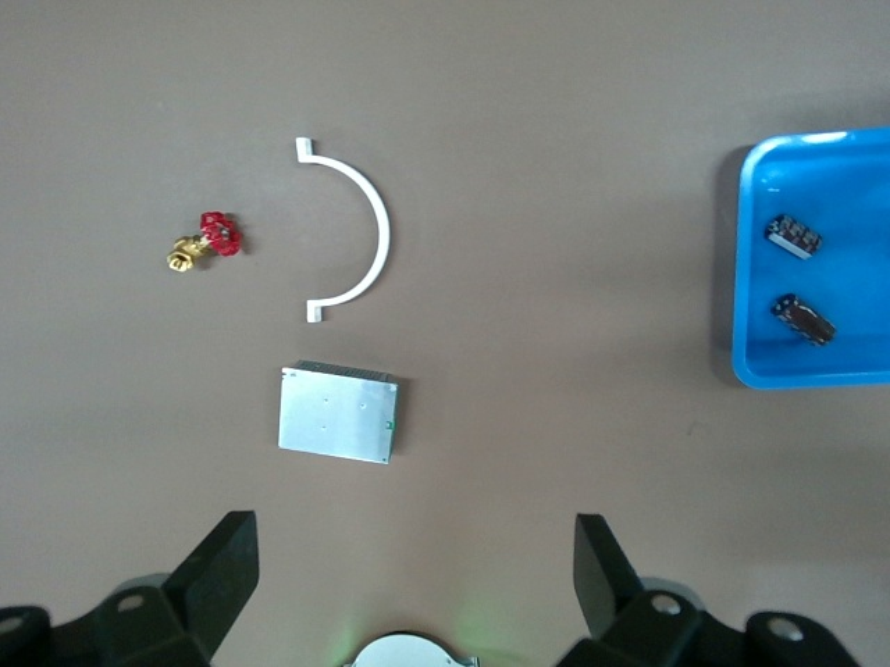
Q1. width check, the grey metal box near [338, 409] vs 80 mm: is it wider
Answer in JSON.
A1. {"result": true}

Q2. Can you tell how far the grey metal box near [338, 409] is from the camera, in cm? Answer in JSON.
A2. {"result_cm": 60.9}

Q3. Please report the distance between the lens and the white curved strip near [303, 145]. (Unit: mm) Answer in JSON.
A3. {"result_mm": 566}

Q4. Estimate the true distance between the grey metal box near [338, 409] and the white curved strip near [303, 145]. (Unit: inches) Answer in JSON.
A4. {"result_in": 11.4}

